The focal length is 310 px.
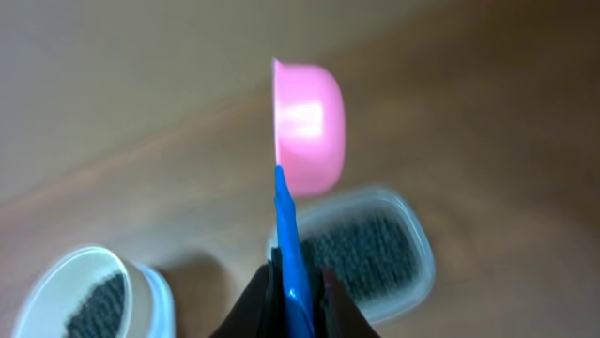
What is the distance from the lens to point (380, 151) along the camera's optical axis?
41.2 centimetres

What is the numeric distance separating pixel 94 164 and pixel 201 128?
9.60 inches

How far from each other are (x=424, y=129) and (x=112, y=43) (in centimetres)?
45.4

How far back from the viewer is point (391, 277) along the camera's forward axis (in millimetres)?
312

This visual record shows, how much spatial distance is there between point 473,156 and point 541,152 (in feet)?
0.227

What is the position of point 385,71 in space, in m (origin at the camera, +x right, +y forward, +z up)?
(0.129, 0.461, 0.147)

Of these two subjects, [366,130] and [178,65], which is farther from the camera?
[178,65]

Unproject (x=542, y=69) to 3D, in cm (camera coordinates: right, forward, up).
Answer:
(31.0, 38.8, 12.7)

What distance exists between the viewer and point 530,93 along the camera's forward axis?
381 millimetres

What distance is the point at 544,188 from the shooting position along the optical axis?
334 mm

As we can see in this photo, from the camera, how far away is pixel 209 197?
1.543 feet

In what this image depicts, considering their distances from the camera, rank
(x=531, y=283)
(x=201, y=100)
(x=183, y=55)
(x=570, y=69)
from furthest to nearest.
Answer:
1. (x=201, y=100)
2. (x=183, y=55)
3. (x=570, y=69)
4. (x=531, y=283)

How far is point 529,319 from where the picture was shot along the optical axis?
0.293 meters

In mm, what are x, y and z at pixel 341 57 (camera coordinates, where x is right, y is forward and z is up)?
(68, 500, 183)

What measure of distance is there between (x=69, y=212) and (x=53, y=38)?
315 mm

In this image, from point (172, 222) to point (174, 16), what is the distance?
0.991ft

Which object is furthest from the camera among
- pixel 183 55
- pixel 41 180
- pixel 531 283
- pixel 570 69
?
pixel 41 180

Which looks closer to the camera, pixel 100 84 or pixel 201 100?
pixel 100 84

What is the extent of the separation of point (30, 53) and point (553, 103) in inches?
26.88

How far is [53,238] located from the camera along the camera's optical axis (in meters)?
0.543

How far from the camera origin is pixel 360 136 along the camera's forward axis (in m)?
0.431

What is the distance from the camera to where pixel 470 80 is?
413mm
